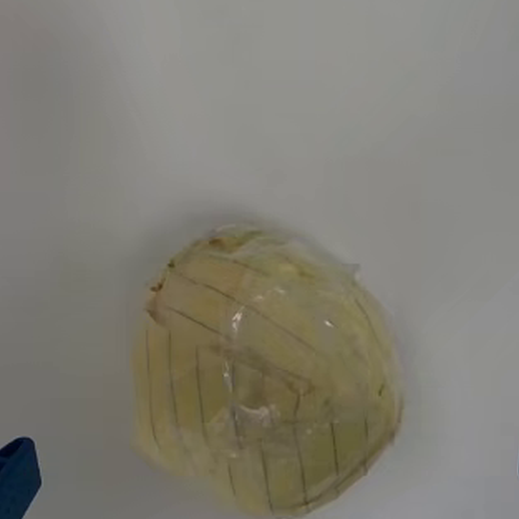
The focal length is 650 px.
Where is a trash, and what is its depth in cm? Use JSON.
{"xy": [266, 367], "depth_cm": 13.2}
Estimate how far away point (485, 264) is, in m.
0.20
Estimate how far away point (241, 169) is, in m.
0.19
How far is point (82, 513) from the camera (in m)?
0.18
